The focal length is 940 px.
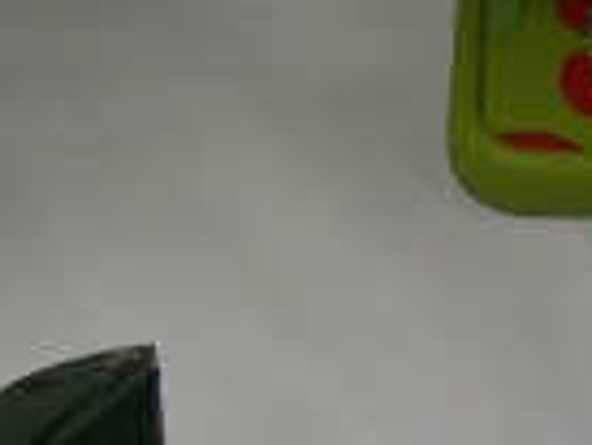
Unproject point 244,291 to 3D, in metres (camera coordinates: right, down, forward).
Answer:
(-0.008, 0.012, 0.172)

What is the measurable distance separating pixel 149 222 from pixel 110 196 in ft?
0.035

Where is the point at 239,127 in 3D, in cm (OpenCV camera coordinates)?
(-1.0, -1.9, 19.8)

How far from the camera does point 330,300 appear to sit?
167 mm

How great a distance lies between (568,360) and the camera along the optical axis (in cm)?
15.1

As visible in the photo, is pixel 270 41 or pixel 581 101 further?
pixel 270 41

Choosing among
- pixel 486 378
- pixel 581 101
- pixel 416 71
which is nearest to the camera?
pixel 486 378

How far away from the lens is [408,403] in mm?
152

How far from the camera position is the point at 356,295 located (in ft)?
0.548

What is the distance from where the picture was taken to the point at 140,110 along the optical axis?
205 millimetres

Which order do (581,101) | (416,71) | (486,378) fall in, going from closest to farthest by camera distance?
(486,378)
(581,101)
(416,71)

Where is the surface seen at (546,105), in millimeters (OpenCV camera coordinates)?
(47, -22, 173)

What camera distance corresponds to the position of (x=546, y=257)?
0.165 metres

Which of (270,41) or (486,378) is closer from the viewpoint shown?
(486,378)

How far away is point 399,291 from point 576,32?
0.066 m

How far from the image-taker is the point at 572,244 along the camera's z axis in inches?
6.54

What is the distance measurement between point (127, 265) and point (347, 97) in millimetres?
56

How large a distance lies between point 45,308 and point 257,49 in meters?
0.072

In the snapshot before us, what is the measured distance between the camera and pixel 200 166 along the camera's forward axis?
19.3cm

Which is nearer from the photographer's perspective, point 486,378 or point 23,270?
point 486,378

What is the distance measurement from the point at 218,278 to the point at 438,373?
0.044 m

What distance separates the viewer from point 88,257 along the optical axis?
183 mm

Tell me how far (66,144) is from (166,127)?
0.019 m
